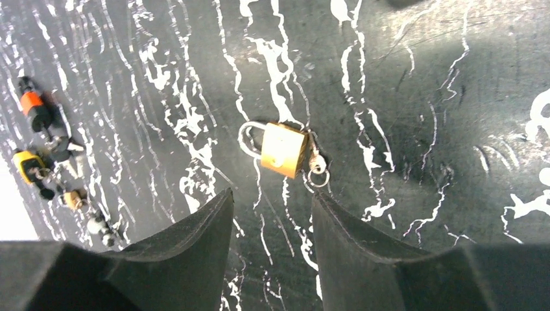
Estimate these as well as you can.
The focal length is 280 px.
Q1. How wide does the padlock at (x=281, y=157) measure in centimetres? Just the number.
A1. 3.7

